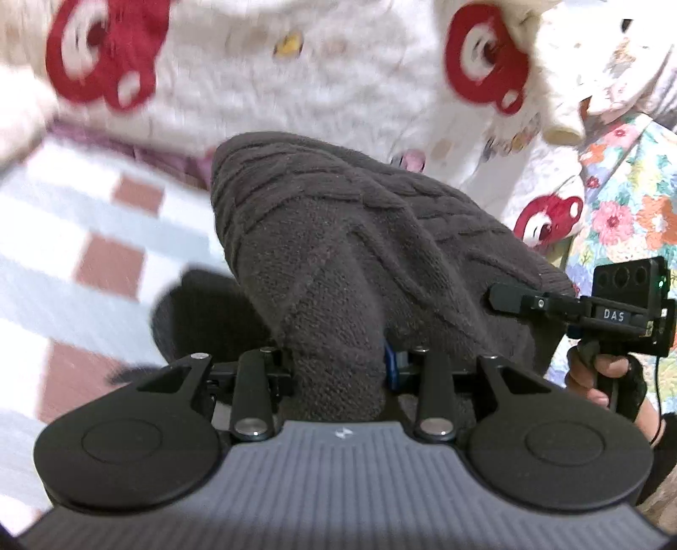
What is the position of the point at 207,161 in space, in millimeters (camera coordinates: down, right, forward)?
(-147, -198, 416)

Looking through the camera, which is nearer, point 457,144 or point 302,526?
point 302,526

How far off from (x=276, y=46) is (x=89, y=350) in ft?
1.322

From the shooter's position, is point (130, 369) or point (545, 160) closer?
point (130, 369)

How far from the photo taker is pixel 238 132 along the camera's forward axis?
1.328ft

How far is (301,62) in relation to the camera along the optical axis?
36.6cm

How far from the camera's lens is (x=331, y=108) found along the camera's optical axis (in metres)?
0.422

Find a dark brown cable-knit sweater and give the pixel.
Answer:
[338,236]

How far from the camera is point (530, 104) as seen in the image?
1.593 ft

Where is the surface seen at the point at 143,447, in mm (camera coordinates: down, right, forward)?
(38, -41, 47)

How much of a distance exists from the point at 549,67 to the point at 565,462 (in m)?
0.593

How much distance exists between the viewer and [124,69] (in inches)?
11.19

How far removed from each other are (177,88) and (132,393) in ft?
1.361

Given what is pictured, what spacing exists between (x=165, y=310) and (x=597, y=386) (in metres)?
0.402

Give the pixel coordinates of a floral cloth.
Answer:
(635, 203)

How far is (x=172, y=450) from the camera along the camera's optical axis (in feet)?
0.158

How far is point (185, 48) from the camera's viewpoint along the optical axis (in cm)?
30.1

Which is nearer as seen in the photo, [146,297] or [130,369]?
[130,369]

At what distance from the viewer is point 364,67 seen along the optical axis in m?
0.392
